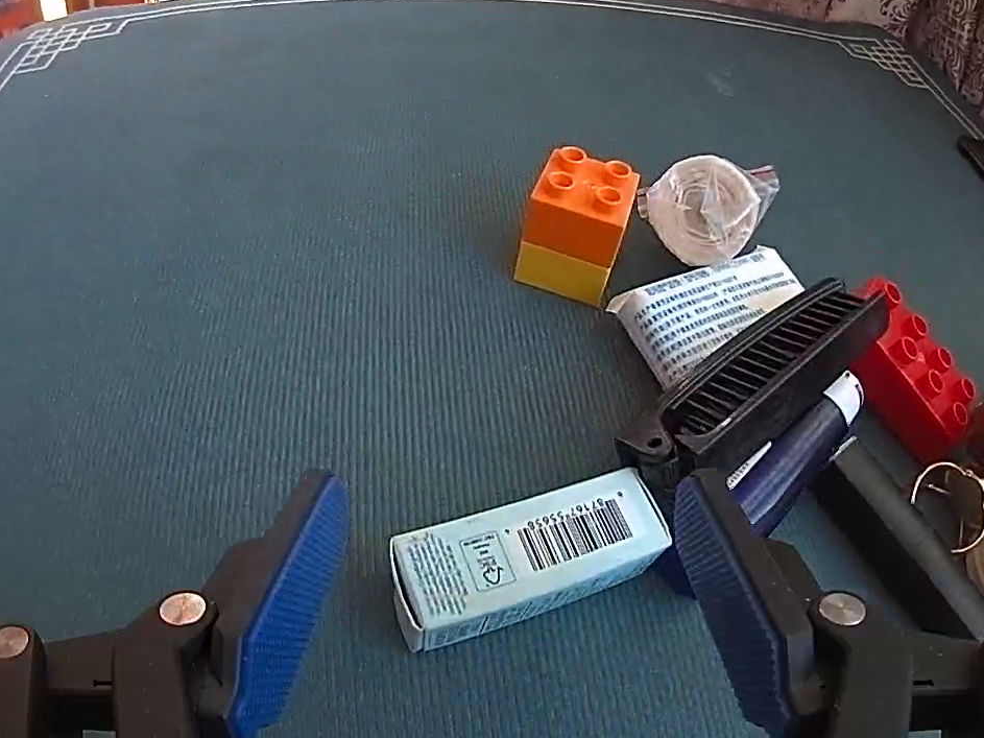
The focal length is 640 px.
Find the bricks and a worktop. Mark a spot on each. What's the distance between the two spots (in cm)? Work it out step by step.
Bricks: pixel (577, 225), depth ~ 20.2 cm
Worktop: pixel (152, 299), depth ~ 20.2 cm
Gap across the image ~ 14.9 cm
Depth gap = 20.2 - 20.2 = 0.0 cm
Distance = sqrt(gap across the image**2 + depth gap**2) = sqrt(14.9**2 + 0.0**2) = 14.9 cm
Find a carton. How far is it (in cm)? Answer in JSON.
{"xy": [533, 560], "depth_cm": 13.8}
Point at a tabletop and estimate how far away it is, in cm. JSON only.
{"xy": [121, 351], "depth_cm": 18.6}
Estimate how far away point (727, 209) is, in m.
0.207
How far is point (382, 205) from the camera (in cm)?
24.7
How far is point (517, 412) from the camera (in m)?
0.193
